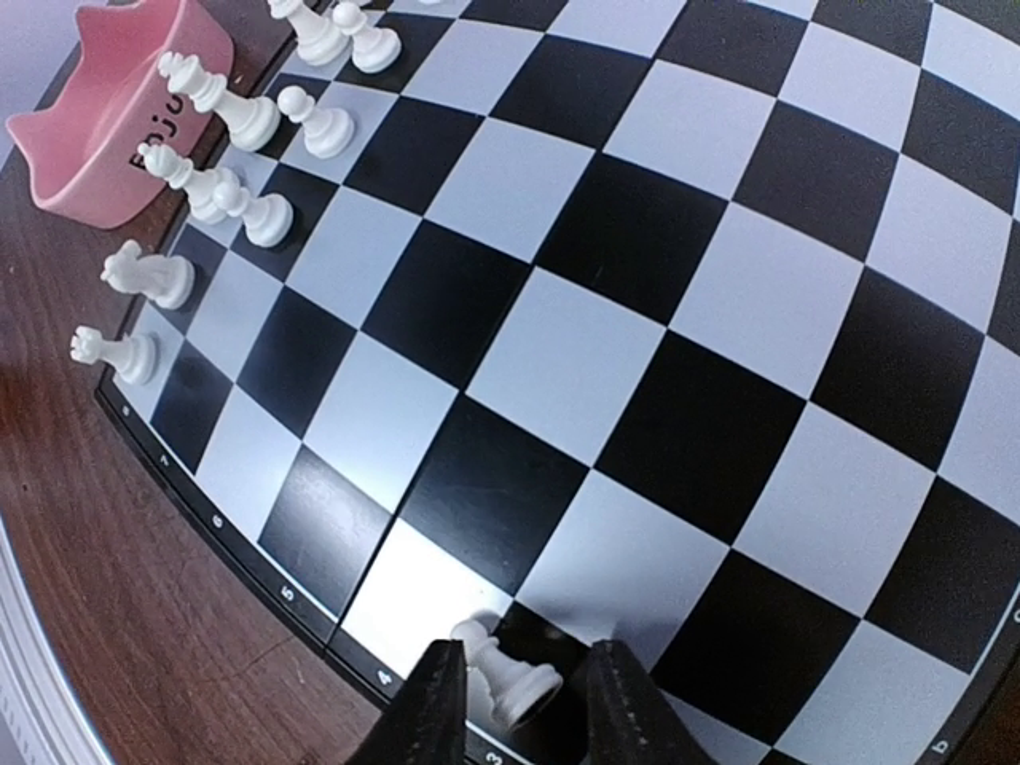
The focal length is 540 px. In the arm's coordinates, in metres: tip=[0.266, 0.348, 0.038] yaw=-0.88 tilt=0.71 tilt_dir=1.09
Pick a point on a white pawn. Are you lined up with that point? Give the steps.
White pawn: pixel (327, 126)
Where the gripper would land if it went straight down: (532, 662)
Offset right in the image ≈ -0.054 m
Offset up in the image ≈ 0.133 m
Image right, in the arm's axes = (cos(yaw), sin(yaw)) = (cos(-0.88), sin(-0.88)) = (0.637, -0.771)
Image up, in the arm's axes = (-sin(yaw), cos(yaw)) = (0.771, 0.637)
Move = offset right · image right + offset up · image up = -0.054 · (0.637, -0.771) + 0.133 · (0.771, 0.637) = (0.068, 0.126) m
New position = tip + move = (0.266, 0.348) + (0.068, 0.126) = (0.334, 0.474) m
Length of the move = √(0.068² + 0.126²) = 0.143 m
Lined up (within 0.02 m)? 0.143 ≥ 0.02, so no
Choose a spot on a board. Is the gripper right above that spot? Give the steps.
Board: pixel (628, 346)
Where the gripper would land if it went straight down: (532, 662)
Offset right in the image ≈ 0.020 m
Offset up in the image ≈ 0.062 m
Image right, in the arm's axes = (cos(yaw), sin(yaw)) = (cos(-0.88), sin(-0.88)) = (0.637, -0.771)
Image up, in the arm's axes = (-sin(yaw), cos(yaw)) = (0.771, 0.637)
Move = offset right · image right + offset up · image up = 0.020 · (0.637, -0.771) + 0.062 · (0.771, 0.637) = (0.061, 0.024) m
New position = tip + move = (0.266, 0.348) + (0.061, 0.024) = (0.327, 0.372) m
Length of the move = √(0.061² + 0.024²) = 0.066 m
Lined up (within 0.02 m)? 0.066 ≥ 0.02, so no
